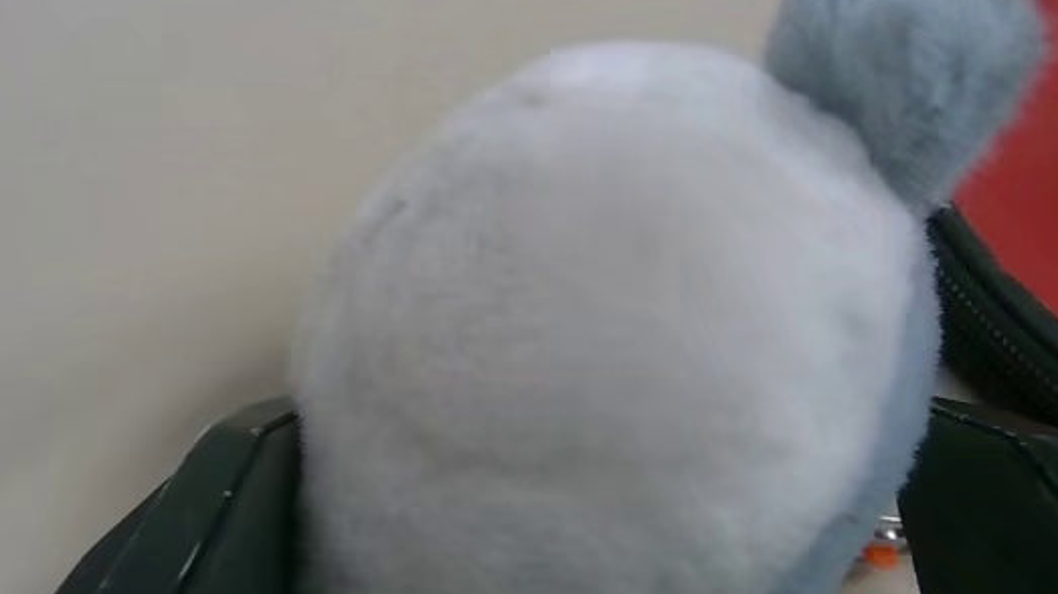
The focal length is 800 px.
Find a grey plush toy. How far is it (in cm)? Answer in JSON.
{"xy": [609, 384], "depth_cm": 6.9}
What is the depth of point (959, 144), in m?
0.078
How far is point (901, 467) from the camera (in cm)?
7.7
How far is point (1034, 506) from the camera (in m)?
0.071
